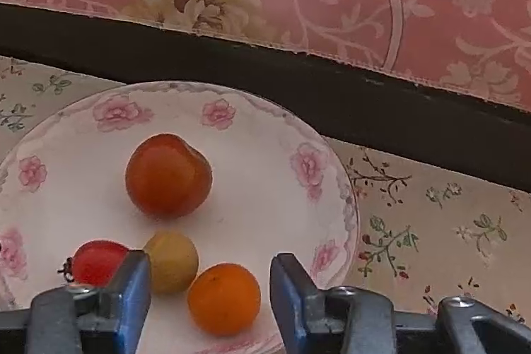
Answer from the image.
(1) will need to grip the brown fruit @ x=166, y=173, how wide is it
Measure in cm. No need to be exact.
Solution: ~4 centimeters.
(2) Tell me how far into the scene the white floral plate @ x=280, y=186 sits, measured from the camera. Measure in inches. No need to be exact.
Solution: ~11 inches.
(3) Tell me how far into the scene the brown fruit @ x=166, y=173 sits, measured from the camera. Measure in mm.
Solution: ~255 millimeters.
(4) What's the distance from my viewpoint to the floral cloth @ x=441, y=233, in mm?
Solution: ~273 millimeters.
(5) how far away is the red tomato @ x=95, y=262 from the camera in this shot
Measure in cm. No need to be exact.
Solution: ~23 centimeters.
